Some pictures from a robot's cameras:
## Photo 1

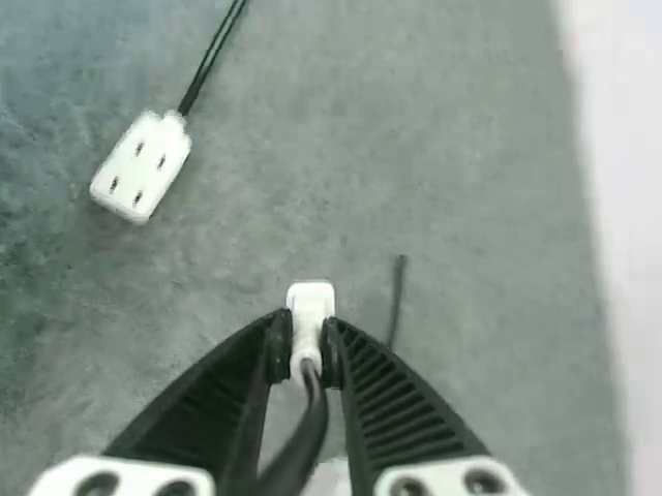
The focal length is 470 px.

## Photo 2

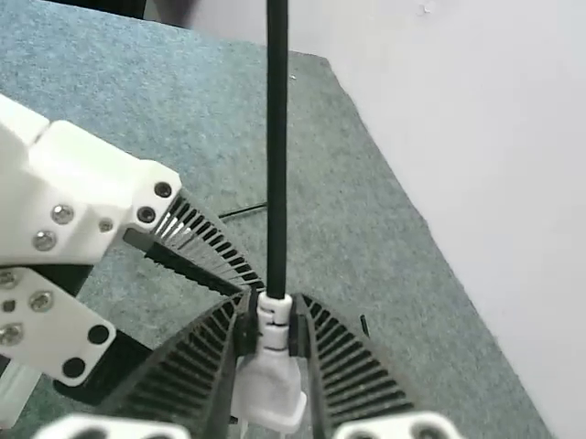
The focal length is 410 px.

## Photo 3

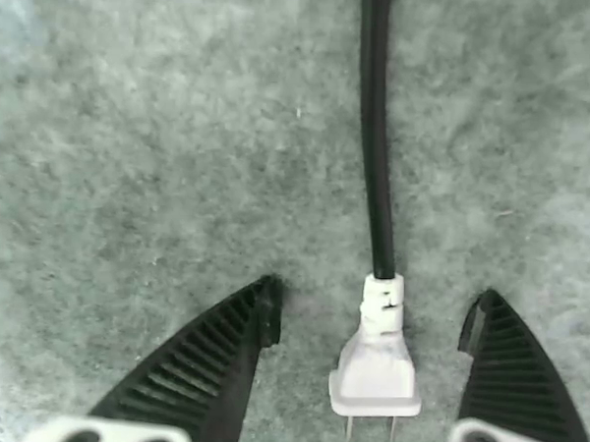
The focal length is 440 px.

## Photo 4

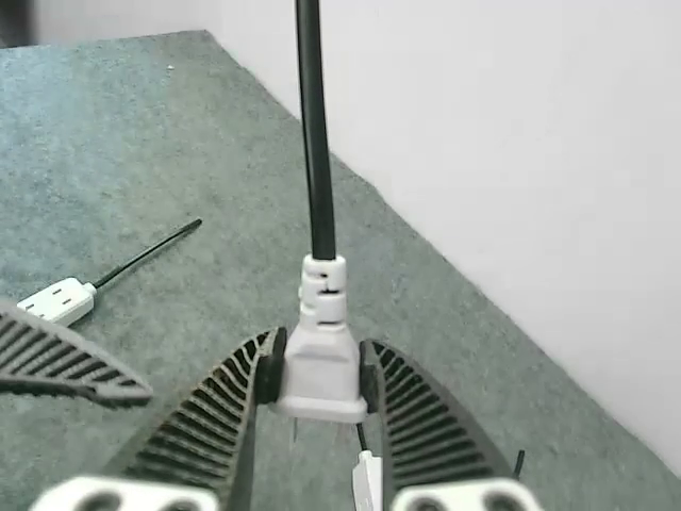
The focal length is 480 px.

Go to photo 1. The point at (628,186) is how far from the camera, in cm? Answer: 36.2 centimetres from the camera.
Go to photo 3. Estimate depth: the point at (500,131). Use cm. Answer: I'd estimate 9.7 centimetres.
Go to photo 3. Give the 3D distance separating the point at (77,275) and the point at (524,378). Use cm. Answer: They're about 11.0 centimetres apart.
